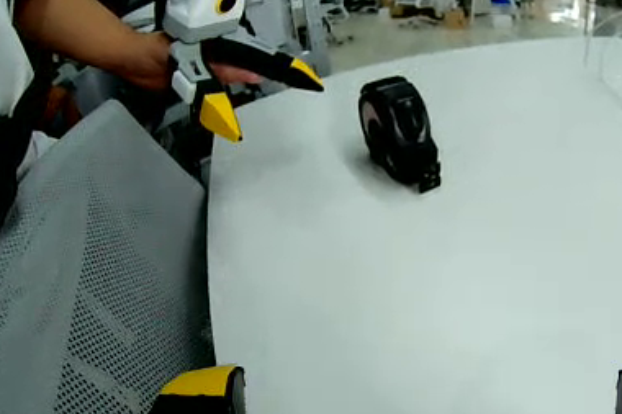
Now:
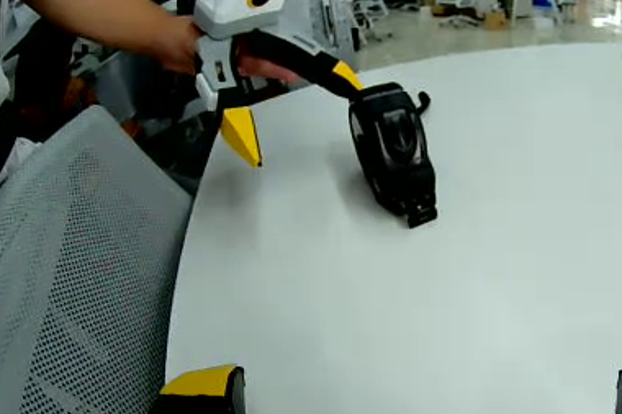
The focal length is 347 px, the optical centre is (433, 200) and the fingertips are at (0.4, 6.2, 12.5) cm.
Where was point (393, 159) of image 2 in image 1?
[405, 137]
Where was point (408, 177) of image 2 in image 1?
[417, 151]
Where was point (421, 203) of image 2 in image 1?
[428, 172]
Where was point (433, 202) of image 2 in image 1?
[438, 170]
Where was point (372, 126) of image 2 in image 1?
[386, 111]
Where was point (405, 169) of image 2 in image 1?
[413, 146]
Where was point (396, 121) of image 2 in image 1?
[409, 106]
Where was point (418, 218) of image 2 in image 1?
[426, 185]
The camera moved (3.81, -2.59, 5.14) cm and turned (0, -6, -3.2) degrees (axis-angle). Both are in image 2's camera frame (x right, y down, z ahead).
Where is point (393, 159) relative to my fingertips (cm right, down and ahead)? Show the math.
Same point in image 1: (405, 137)
Lens distortion: small
With the camera's turn undone = (405, 137) rotated by (0, 6, 3.2) degrees = (445, 137)
Shift in x = 445 - 393 = 52 px
Pixels from centre = 445 - 433 = 12 px
Depth = (focal length * move right - pixels from centre * move ahead) / shift = (347 * 3.81 - 12 * 5.14) / 52 = (1322.07 - 61.68) / 52 = 1260.39 / 52 = 24.2 cm
Right of the camera = (x - centre x) * depth / focal length = (393 - 433) * 24.2 / 347 = -2.8 cm
Down from the camera = (y - centre y) * depth / focal length = (159 - 200) * 24.2 / 347 = -2.9 cm
From the fingertips = (right, down, depth) - fingertips = (-2.8, -2.9, 24.2) - (0.4, 6.2, 12.5) = (-3.2, -9.1, 11.7) cm
Between the fingers? no
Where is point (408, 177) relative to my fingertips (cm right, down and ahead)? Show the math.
Same point in image 1: (417, 151)
Lens distortion: small
With the camera's turn undone = (417, 151) rotated by (0, 6, 3.2) degrees = (456, 151)
Shift in x = 456 - 408 = 48 px
Pixels from centre = 456 - 433 = 23 px
Depth = (focal length * move right - pixels from centre * move ahead) / shift = (347 * 3.81 - 23 * 5.14) / 48 = (1322.07 - 118.22) / 48 = 1203.85 / 48 = 25.1 cm
Right of the camera = (x - centre x) * depth / focal length = (408 - 433) * 25.1 / 347 = -1.8 cm
Down from the camera = (y - centre y) * depth / focal length = (177 - 200) * 25.1 / 347 = -1.7 cm
From the fingertips = (right, down, depth) - fingertips = (-1.8, -1.7, 25.1) - (0.4, 6.2, 12.5) = (-2.2, -7.9, 12.6) cm
Between the fingers? no
